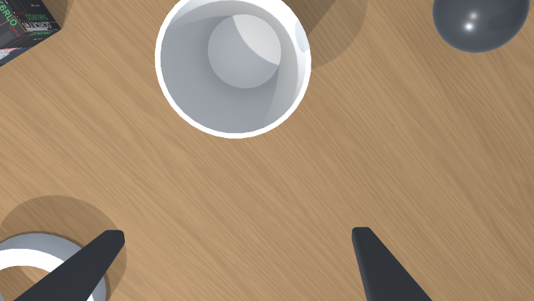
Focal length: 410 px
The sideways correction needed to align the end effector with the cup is 27 mm to the left.
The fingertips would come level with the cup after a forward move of 198 mm.
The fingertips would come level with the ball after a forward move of 150 mm.
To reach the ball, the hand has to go right.
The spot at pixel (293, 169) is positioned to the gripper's right.
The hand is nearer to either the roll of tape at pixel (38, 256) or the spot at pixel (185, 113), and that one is the spot at pixel (185, 113).
